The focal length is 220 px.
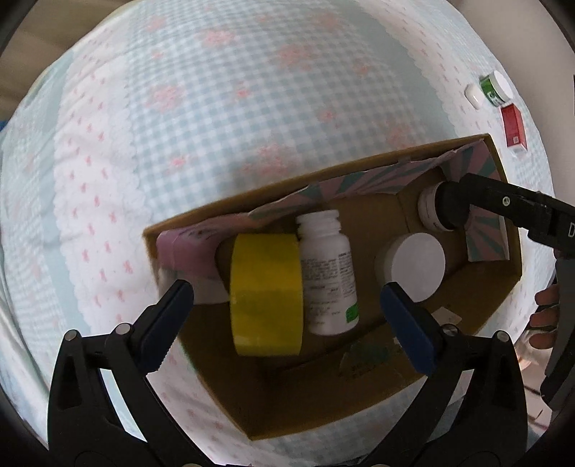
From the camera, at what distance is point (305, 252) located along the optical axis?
165 millimetres

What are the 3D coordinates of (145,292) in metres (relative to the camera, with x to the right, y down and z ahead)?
(-0.145, 0.073, 0.184)

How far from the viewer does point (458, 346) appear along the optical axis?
5.0cm

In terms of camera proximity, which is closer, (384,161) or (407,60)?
(384,161)

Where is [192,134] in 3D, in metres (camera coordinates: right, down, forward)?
(-0.095, -0.088, 0.198)

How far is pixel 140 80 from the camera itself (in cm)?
19.4

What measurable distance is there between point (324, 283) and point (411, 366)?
0.104 meters

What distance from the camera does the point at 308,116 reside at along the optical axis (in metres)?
0.207

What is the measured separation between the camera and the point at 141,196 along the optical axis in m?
0.190

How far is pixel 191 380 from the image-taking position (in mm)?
179

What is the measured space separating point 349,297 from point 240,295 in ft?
0.289

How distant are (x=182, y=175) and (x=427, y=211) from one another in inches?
9.84

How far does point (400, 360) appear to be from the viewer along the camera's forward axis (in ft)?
0.454

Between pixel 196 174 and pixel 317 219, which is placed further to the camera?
pixel 196 174

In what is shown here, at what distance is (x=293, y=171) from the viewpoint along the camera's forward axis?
0.204m

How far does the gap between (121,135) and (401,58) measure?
381 millimetres

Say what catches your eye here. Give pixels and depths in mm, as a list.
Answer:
- open brown cardboard box (323, 406): 122 mm
- black-lidded jar (433, 212): 190 mm
- white plastic bottle (329, 277): 158 mm
- round white-lidded jar (417, 266): 166 mm
